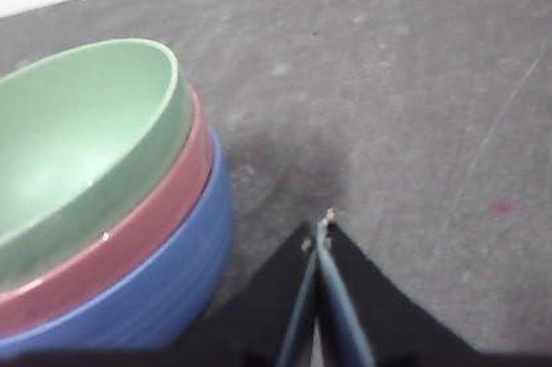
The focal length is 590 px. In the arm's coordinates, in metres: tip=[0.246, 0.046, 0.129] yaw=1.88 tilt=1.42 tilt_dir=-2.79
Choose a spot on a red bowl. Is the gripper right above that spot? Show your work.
Red bowl: pixel (111, 248)
Where the gripper would land: below the picture
Offset right in the picture ~ -0.085 m
Offset up in the picture ~ 0.058 m
Picture right, in the arm's axes = (cos(yaw), sin(yaw)) = (cos(1.88), sin(1.88)) = (-0.304, 0.953)
Picture up, in the arm's axes = (-sin(yaw), cos(yaw)) = (-0.953, -0.304)
Move = offset right * picture right + offset up * picture up = -0.085 * (-0.304, 0.953) + 0.058 * (-0.953, -0.304) = (-0.029, -0.099) m
Goal = tip + move = (0.246, 0.046) + (-0.029, -0.099) = (0.217, -0.053) m
Length of the move = sqrt((-0.029)**2 + (-0.099)**2) = 0.103 m
Lined up (within 0.02 m)? 0.103 >= 0.02, so no
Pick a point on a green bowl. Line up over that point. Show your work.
Green bowl: pixel (32, 160)
Where the gripper would land: below the picture
Offset right in the picture ~ -0.170 m
Offset up in the picture ~ 0.164 m
Picture right, in the arm's axes = (cos(yaw), sin(yaw)) = (cos(1.88), sin(1.88)) = (-0.304, 0.953)
Picture up, in the arm's axes = (-sin(yaw), cos(yaw)) = (-0.953, -0.304)
Move = offset right * picture right + offset up * picture up = -0.170 * (-0.304, 0.953) + 0.164 * (-0.953, -0.304) = (-0.105, -0.212) m
Goal = tip + move = (0.246, 0.046) + (-0.105, -0.212) = (0.141, -0.166) m
Length of the move = sqrt((-0.105)**2 + (-0.212)**2) = 0.237 m
Lined up already (within 0.02 m)? 0.237 >= 0.02, so no
